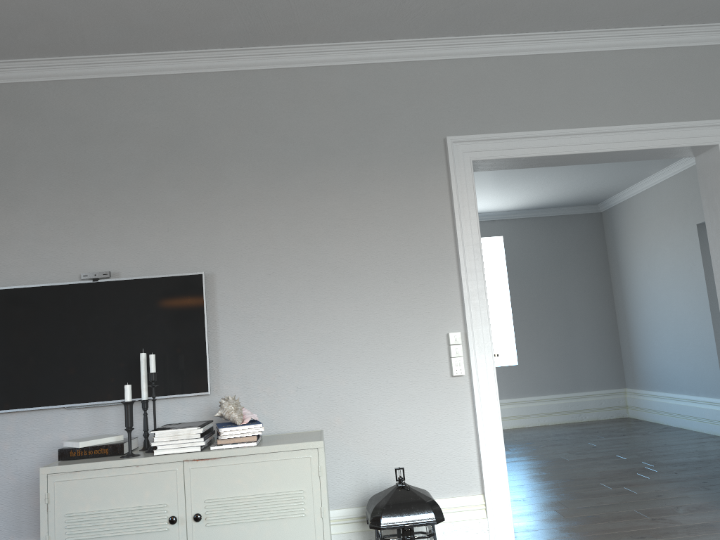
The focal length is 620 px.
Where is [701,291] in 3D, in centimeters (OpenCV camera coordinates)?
(341, 25, 623)

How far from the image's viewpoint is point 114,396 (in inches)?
119

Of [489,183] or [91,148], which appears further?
[489,183]

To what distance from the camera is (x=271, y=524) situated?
254 cm

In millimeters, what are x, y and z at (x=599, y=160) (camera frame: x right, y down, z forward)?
(1363, -600, 3550)

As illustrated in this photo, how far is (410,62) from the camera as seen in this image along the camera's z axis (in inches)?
134

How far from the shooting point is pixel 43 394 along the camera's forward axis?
9.89 ft

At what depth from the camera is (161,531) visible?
2.51 metres

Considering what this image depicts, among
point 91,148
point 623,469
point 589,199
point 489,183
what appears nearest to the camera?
point 91,148

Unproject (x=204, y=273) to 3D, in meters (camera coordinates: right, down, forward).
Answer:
(-0.79, 0.04, 3.18)

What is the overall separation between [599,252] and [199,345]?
645 cm

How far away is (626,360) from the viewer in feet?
25.9

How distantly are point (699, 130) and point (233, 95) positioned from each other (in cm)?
255

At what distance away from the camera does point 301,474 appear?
8.44ft

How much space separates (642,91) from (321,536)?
2852mm

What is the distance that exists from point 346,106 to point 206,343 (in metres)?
1.44

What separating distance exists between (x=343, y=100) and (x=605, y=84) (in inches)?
57.3

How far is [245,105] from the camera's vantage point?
3.32m

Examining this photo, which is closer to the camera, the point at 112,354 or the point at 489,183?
the point at 112,354

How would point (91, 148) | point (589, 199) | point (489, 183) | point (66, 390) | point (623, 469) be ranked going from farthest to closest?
point (589, 199)
point (489, 183)
point (623, 469)
point (91, 148)
point (66, 390)

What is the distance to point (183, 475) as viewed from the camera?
2546 mm

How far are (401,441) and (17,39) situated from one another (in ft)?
8.92

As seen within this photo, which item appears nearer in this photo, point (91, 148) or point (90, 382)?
point (90, 382)
